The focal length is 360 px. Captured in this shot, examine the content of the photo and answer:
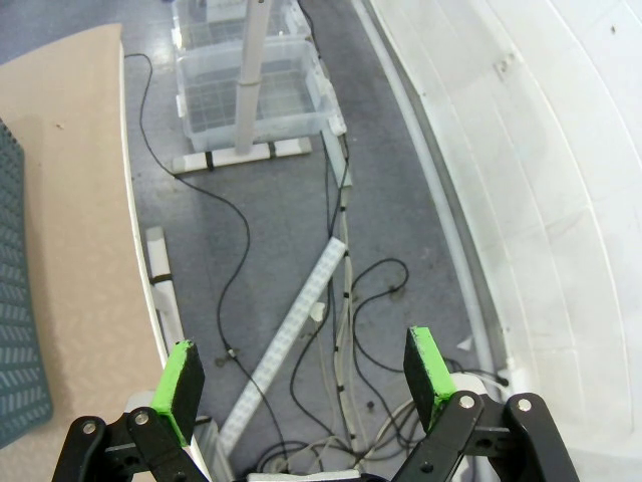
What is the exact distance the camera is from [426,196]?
139.0cm

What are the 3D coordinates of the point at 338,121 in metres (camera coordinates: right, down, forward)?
(0.067, -0.494, 1.329)

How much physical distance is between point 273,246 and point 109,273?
94.5 centimetres

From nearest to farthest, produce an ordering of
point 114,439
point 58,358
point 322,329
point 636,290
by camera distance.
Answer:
1. point 114,439
2. point 58,358
3. point 636,290
4. point 322,329

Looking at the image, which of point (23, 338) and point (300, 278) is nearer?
point (23, 338)

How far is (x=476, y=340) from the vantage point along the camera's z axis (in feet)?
4.24

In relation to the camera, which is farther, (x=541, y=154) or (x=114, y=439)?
(x=541, y=154)

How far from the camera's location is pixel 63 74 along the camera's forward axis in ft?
0.99

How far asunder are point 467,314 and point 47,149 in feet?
4.51

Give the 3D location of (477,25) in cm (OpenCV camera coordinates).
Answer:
(52.7, -75.7, 98.3)

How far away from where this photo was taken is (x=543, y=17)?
0.74 m

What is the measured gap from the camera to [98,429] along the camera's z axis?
0.08 metres

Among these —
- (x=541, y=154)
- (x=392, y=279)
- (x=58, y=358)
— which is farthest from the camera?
(x=392, y=279)

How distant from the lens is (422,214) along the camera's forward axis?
4.489 ft

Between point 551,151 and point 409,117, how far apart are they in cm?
69.3

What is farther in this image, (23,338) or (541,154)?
(541,154)

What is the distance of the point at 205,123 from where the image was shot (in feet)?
4.13

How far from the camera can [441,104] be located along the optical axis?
4.273 ft

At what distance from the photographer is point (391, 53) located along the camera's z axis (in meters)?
1.49

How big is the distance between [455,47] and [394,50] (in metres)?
0.43

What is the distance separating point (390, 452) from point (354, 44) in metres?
1.71

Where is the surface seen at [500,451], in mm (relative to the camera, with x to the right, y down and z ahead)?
(49, 55, 81)

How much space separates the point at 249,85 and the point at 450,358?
113.0 centimetres
